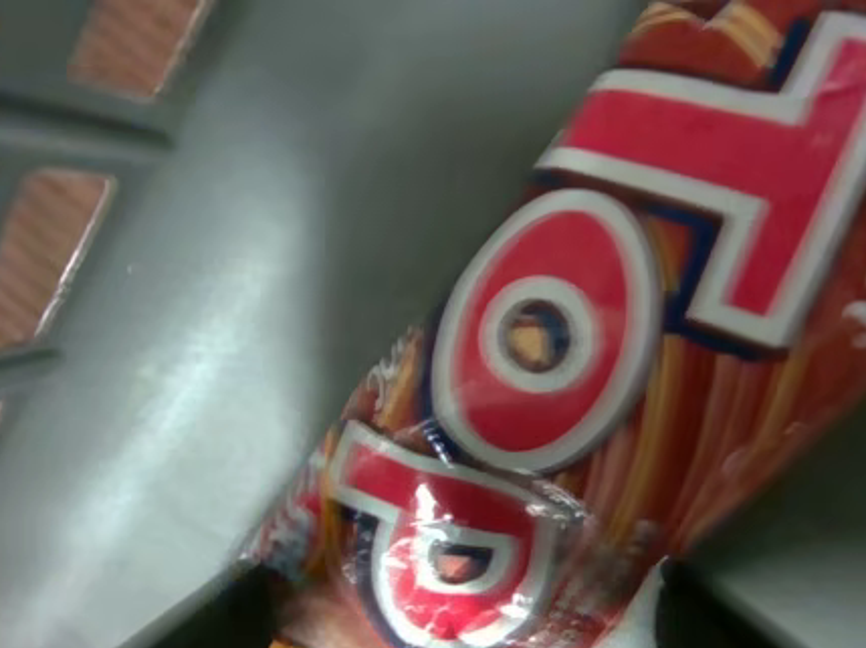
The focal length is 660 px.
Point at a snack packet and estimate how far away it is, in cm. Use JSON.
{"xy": [820, 162], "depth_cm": 6.4}
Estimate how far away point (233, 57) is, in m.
0.083
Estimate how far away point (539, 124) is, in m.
0.085
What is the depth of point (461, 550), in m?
0.083
